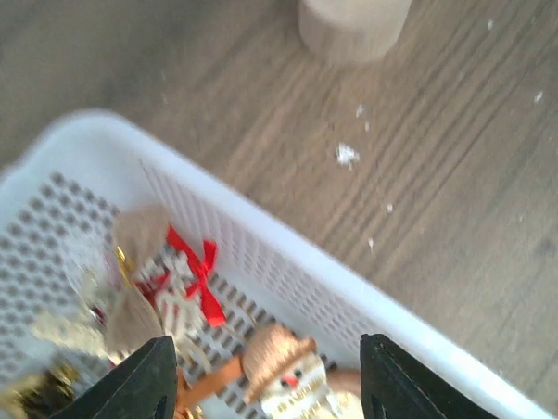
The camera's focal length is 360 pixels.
Moving sideways, through which edge could the basket at [93, 166] leave the frame only after the longer trip: left or right?
(1) left
(2) right
Answer: 2
With the gripper at the image centre, which of its sides is less likely to bump the basket at [93, 166], left or right?
(1) right
(2) left
Answer: 1
